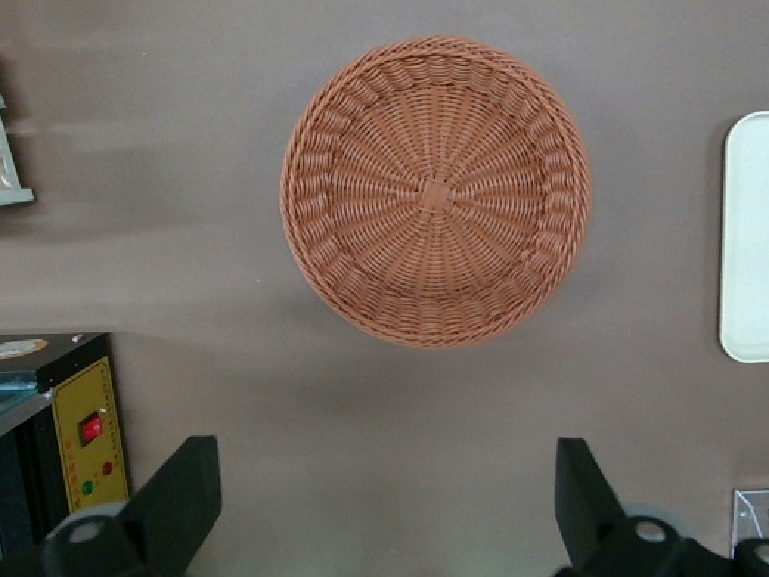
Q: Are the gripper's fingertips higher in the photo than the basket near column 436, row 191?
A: no
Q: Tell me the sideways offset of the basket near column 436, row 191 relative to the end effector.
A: 0.016 m to the right
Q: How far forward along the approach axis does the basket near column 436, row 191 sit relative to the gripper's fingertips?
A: 0.433 m
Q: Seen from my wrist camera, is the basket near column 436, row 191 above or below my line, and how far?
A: 0.054 m up
